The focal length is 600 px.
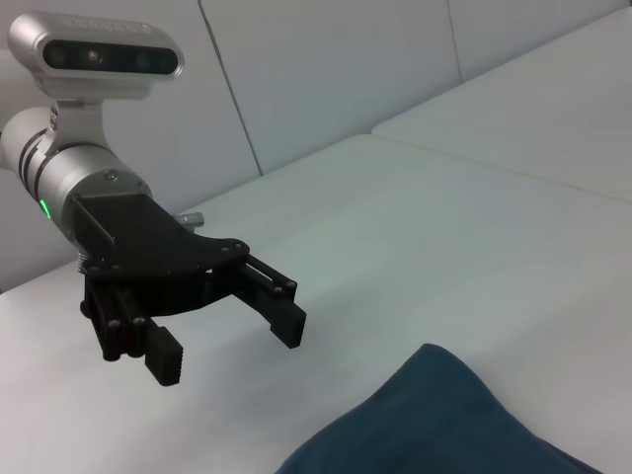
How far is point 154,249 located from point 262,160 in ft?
1.955

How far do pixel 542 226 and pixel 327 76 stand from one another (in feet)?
1.569

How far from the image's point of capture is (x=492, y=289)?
18.92 inches

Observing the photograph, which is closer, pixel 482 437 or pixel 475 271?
pixel 482 437

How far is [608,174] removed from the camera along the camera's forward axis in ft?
1.932

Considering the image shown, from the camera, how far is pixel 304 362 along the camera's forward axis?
47.0 centimetres

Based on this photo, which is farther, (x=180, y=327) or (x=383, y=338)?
(x=180, y=327)

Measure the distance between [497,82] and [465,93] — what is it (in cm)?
5.2

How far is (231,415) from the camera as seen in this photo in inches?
17.40

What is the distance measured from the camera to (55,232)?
829 mm

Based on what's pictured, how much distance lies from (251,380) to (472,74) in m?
0.737

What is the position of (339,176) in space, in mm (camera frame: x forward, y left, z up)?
(810, -24, 87)

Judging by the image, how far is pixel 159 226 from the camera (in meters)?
0.354

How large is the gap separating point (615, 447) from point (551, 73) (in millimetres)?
709

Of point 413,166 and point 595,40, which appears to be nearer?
point 413,166

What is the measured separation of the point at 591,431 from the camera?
33.9 centimetres

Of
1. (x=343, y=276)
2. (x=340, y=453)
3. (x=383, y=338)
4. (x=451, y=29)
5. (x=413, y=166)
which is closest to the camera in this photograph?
(x=340, y=453)

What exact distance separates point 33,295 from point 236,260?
53.3 cm

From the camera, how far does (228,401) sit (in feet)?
1.500

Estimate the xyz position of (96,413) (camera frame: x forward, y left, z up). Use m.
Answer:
(0.497, 0.185, -0.143)

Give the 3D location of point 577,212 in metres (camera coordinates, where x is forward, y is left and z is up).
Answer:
(0.544, -0.230, 0.025)

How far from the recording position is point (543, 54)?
101.0 cm

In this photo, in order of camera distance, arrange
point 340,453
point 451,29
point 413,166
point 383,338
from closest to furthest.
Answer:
1. point 340,453
2. point 383,338
3. point 413,166
4. point 451,29
